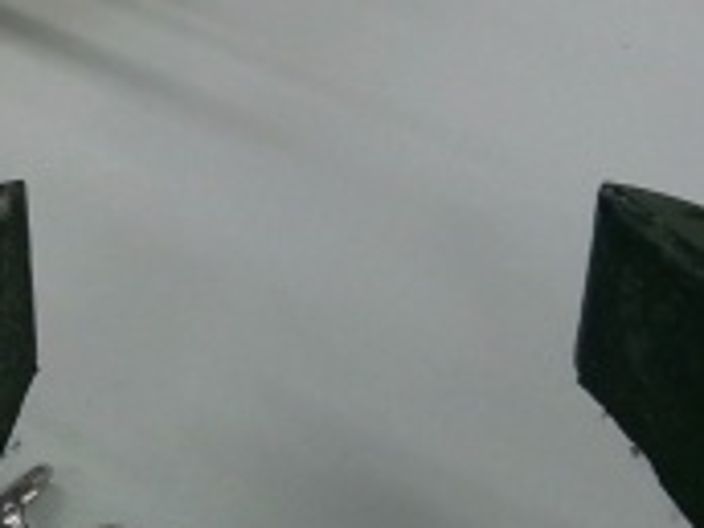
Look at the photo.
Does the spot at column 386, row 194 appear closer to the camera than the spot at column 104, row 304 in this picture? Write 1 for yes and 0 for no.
0
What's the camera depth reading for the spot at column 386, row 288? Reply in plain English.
The depth is 15.6 cm.
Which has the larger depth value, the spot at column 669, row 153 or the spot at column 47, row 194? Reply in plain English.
The spot at column 669, row 153 is more distant.
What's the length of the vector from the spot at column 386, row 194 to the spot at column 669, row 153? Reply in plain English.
6.2 cm or so.
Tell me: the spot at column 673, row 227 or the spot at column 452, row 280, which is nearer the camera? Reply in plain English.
The spot at column 673, row 227 is nearer the lens.
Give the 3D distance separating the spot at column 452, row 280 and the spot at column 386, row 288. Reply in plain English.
I get 1.2 cm.
